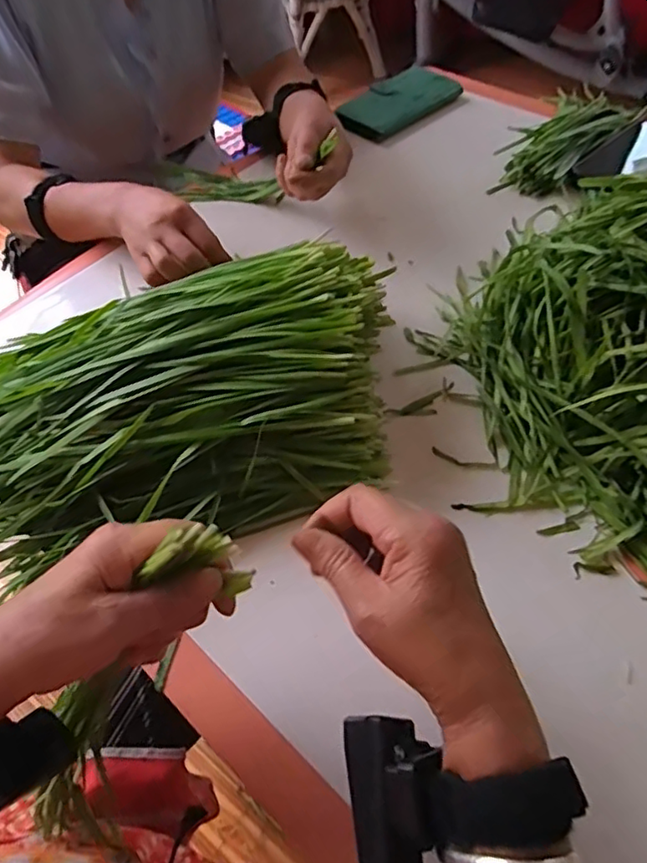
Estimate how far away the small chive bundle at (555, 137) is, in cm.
66.9
